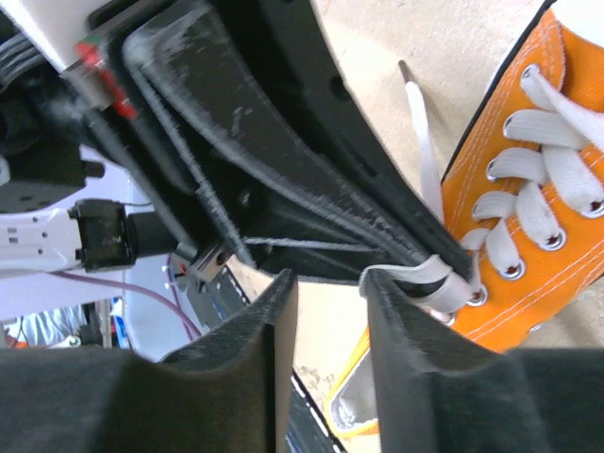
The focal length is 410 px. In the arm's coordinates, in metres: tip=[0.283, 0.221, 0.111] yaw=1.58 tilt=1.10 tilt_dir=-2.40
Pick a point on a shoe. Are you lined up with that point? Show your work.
Shoe: at (588, 167)
Going straight down, the gripper lands at: (346, 271)
Error right in the image ≈ 0.064 m
Error up in the image ≈ 0.039 m
Image right, in the arm's axes = (cos(yaw), sin(yaw)) = (cos(1.58), sin(1.58)) = (-0.009, 1.000)
Image up, in the arm's axes = (-sin(yaw), cos(yaw)) = (-1.000, -0.009)
Move = error right * image right + error up * image up = 0.064 * (-0.009, 1.000) + 0.039 * (-1.000, -0.009) = (-0.040, 0.064) m
New position = tip + move = (0.283, 0.221) + (-0.040, 0.064) = (0.243, 0.285) m
Distance to move = sqrt((-0.040)^2 + 0.064^2) = 0.075 m
Lined up (within 0.02 m)? 0.075 >= 0.02, so no
